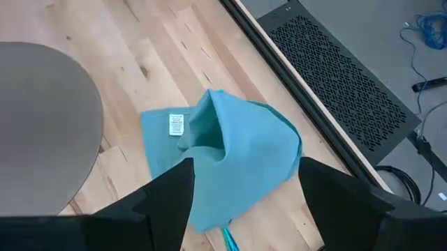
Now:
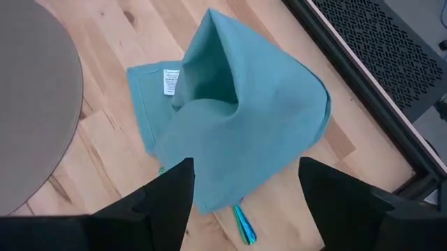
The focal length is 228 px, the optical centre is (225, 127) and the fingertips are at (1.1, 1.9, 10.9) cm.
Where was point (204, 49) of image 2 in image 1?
[204, 113]
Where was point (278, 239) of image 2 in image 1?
out of view
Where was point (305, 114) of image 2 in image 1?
[279, 156]
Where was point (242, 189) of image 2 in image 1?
[230, 213]
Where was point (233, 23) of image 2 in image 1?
[224, 97]
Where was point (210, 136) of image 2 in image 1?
[206, 174]
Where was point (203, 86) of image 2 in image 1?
[203, 136]
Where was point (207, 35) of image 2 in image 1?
[206, 105]
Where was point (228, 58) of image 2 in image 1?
[220, 122]
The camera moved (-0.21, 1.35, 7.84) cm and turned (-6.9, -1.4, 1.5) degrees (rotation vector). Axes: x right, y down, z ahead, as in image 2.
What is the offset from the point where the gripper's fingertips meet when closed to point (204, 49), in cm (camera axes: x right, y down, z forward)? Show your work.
In image 1: (204, 113)
Lens distortion: small
Without the rotation = (204, 113) rotated by (6.9, 1.4, -1.5) degrees = (209, 86)
Disparity in y = 86 - 49 = 37 px
Pixels from centre = 86 - 127 = -41 px
Depth = (focal length · move down - pixels from centre · move ahead) / disparity = (228 · 1.35 - (-41) · 7.84) / 37 = (307.8 - (-321.44)) / 37 = 629.24 / 37 = 17.0 cm
Right of the camera = (x - centre x) · depth / focal length = (204 - 225) · 17.0 / 228 = -1.6 cm
Down from the camera = (y - centre y) · depth / focal length = (49 - 127) · 17.0 / 228 = -5.8 cm
From the fingertips = (right, down, depth) - fingertips = (-1.6, -5.8, 17.0) - (1.1, 1.9, 10.9) = (-2.7, -7.7, 6.1) cm
Is that point where the fingertips would close? no
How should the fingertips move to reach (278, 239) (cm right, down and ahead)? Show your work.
In image 1: out of view, so can't triangulate
Depth ≈ 29.6 cm
Right of the camera ≈ 6.9 cm
Down from the camera ≈ 14.7 cm
From the fingertips = (right, down, depth) - fingertips = (6.9, 14.7, 29.6) - (1.1, 1.9, 10.9) = (5.8, 12.8, 18.7) cm
Is that point where the fingertips would close? no
